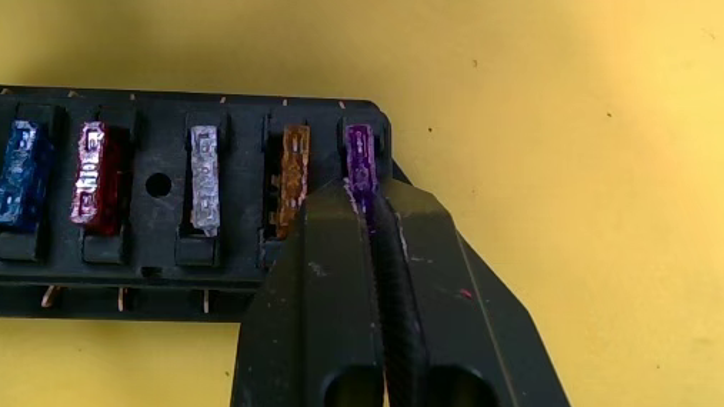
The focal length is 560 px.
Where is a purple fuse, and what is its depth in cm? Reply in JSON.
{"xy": [357, 136], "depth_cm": 10.6}
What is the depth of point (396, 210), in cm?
8.5
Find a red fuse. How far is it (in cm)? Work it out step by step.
Location: (103, 179)
Edges: (95, 231), (108, 128)
Size in the image = sqrt((108 - 95)^2 + (231 - 128)^2) = 104 px
True size ≈ 1.8 cm
Depth = focal length * true size / size in the image = 560 * 1.8 / 104 = 9.7 cm
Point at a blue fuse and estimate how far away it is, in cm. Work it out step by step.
Location: (17, 207)
Edges: (13, 228), (35, 123)
Size in the image = sqrt((35 - 13)^2 + (228 - 123)^2) = 107 px
True size ≈ 1.9 cm
Depth = focal length * true size / size in the image = 560 * 1.9 / 107 = 9.9 cm
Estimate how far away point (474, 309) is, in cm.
6.4
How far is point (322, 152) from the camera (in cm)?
11.1
